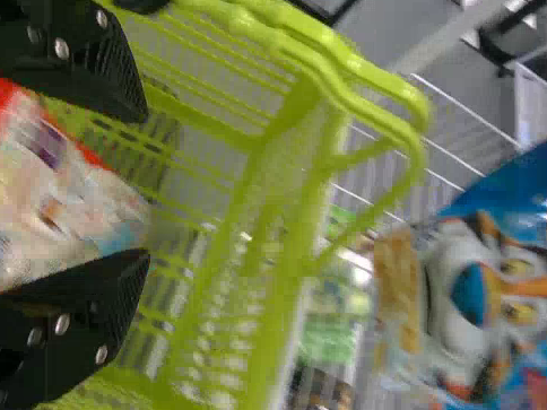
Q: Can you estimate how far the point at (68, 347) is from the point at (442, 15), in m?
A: 2.146
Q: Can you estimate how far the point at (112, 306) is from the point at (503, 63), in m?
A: 2.227
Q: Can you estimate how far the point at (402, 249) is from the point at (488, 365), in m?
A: 0.139
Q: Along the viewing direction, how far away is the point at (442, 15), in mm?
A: 1910
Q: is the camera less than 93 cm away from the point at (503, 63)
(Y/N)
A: N
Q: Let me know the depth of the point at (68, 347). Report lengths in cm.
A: 14.5
